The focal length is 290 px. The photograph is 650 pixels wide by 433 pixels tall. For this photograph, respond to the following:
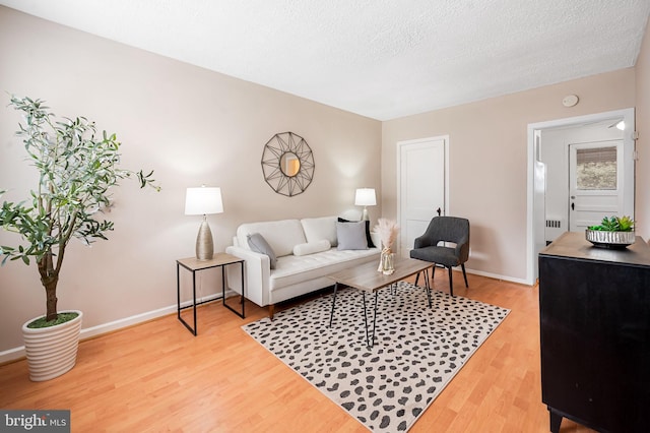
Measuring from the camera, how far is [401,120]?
5.03 meters

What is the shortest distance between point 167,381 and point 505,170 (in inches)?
171

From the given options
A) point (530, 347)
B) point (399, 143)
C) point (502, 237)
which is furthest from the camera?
point (399, 143)

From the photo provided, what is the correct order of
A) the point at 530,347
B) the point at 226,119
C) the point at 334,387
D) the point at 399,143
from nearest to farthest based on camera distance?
the point at 334,387
the point at 530,347
the point at 226,119
the point at 399,143

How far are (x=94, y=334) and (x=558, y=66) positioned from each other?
515 cm

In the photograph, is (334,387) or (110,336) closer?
(334,387)

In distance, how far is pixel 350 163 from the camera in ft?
15.7

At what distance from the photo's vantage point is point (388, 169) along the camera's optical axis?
527cm

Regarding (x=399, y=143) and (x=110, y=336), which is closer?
(x=110, y=336)

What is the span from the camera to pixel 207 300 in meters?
3.26

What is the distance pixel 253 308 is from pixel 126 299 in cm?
117

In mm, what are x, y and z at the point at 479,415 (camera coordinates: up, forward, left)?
(-1094, 1616, -854)

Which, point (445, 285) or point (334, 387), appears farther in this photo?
point (445, 285)

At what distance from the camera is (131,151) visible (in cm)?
267

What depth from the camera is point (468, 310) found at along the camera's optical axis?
9.85 feet

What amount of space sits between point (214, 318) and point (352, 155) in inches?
126

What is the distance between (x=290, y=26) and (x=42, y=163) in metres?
1.99

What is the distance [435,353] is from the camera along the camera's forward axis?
7.31 feet

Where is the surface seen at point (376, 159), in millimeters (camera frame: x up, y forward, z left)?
(1028, 5254, -919)

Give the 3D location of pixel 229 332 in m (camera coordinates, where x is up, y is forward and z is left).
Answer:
(-1.03, 2.61, 0.85)

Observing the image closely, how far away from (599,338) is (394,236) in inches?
64.0

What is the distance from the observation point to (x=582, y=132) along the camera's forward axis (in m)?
5.64

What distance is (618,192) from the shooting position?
5.37 m
